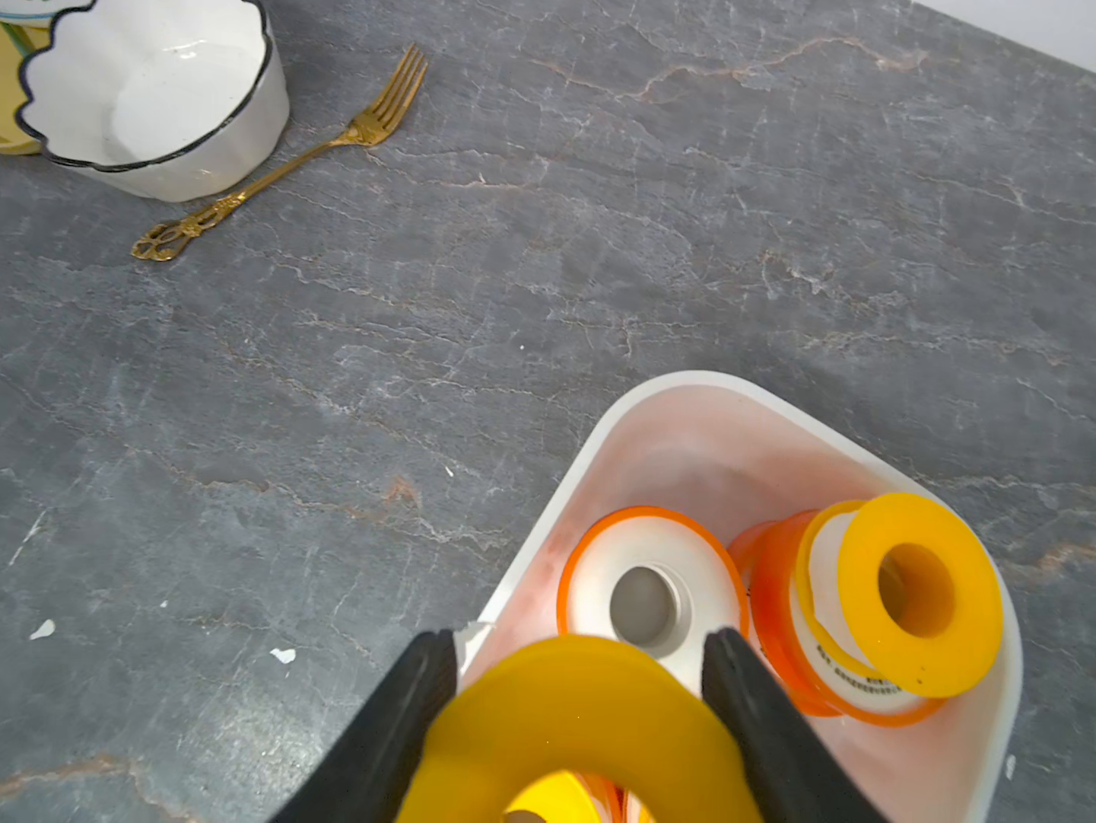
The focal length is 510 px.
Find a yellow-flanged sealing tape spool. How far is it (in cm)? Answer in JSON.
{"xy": [573, 725], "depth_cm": 7.7}
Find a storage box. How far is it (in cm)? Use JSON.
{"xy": [683, 385], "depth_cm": 20.3}
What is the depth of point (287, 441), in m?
0.266
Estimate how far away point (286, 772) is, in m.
0.221
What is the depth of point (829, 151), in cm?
31.5
